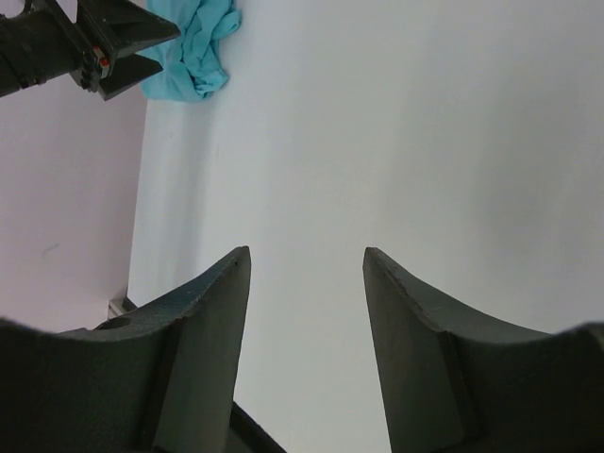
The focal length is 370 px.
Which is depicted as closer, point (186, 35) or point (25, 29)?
point (25, 29)

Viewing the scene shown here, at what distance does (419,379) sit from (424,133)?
280mm

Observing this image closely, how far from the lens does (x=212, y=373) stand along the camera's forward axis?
0.10 m

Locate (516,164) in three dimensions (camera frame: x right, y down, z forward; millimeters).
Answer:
(160, -39, 277)

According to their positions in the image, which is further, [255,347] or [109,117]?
[109,117]

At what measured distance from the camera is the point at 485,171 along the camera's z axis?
292 millimetres

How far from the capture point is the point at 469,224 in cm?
29.9

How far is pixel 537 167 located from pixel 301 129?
247mm

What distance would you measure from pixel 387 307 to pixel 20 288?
76.7 cm

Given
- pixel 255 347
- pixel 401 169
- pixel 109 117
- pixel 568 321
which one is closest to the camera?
pixel 568 321

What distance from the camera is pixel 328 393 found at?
387 millimetres

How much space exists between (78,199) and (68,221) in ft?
0.15

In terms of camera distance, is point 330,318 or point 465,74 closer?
point 465,74

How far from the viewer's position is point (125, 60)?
0.41 metres

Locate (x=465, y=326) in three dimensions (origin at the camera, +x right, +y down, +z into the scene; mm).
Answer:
(33, 23, 76)

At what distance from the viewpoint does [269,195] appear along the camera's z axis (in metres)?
0.46

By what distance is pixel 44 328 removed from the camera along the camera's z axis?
695 millimetres

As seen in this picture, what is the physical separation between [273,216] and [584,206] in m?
0.31

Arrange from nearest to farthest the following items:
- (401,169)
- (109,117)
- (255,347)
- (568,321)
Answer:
(568,321) → (401,169) → (255,347) → (109,117)

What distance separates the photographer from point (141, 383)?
60mm

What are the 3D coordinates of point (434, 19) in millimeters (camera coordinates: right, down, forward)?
(115, -175, 329)

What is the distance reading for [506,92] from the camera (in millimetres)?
284

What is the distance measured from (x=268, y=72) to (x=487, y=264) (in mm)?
348
